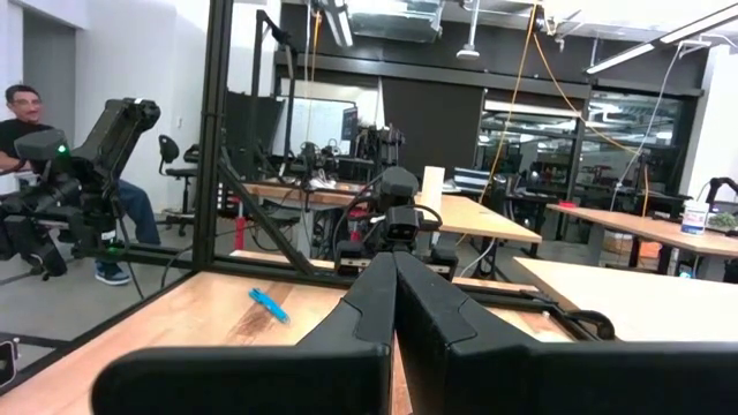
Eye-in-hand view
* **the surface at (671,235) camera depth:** 219.8 centimetres
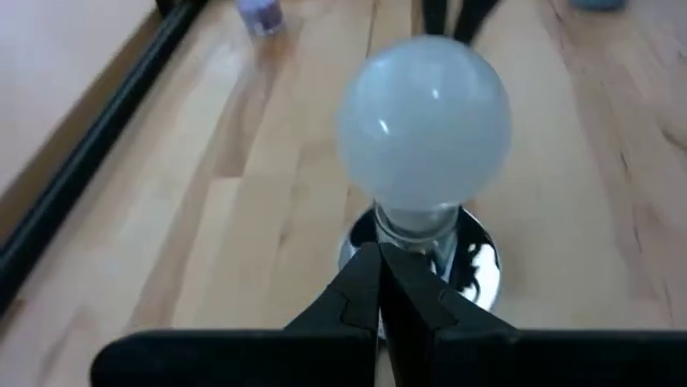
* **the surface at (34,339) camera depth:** 23.3 centimetres
